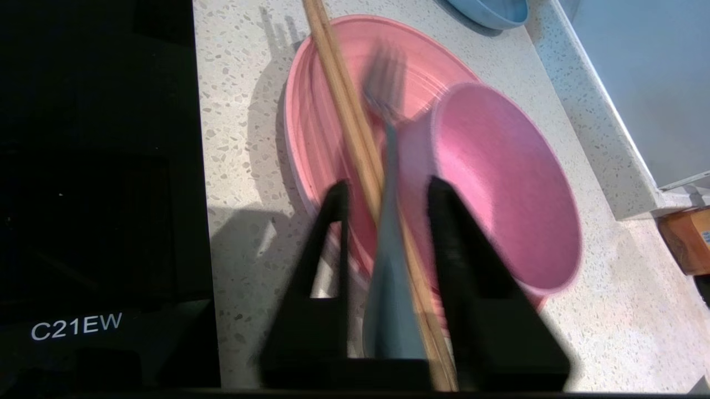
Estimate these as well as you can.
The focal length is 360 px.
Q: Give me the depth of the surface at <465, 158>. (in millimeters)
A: 248 millimeters.
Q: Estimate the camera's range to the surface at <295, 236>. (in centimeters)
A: Close to 17 centimeters.
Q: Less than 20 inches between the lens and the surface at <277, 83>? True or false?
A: true
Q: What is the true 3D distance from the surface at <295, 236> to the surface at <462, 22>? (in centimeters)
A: The distance is about 31 centimeters.
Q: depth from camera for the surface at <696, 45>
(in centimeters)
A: It's about 33 centimeters away.
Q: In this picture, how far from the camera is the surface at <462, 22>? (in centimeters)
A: The depth is 37 centimeters.
